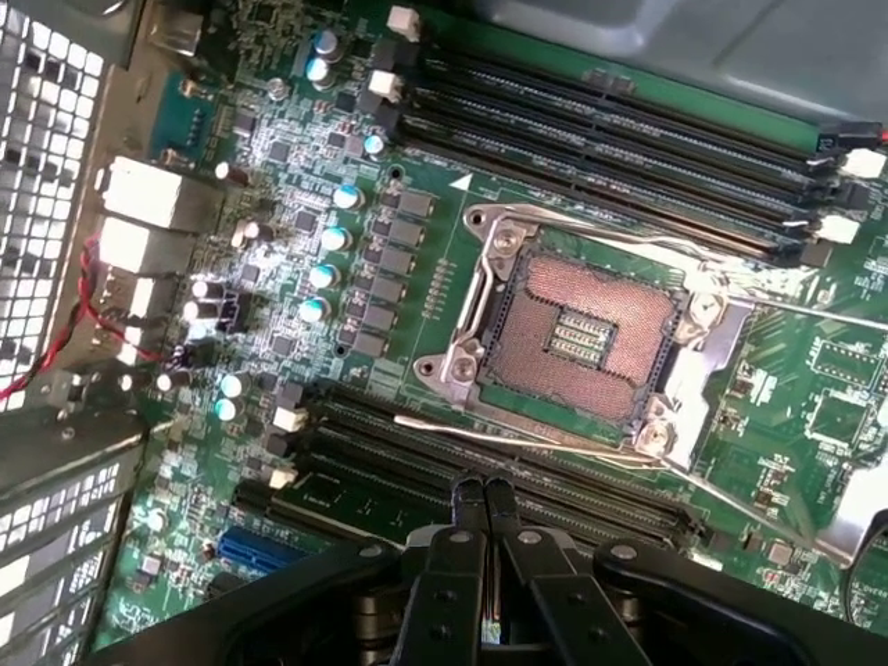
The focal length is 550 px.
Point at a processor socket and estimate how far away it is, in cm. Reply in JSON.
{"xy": [582, 326], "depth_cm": 18.9}
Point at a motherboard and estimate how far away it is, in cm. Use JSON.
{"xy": [346, 278], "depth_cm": 19.8}
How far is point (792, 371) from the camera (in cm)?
18.5
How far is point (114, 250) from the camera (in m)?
0.18
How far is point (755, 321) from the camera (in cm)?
18.4
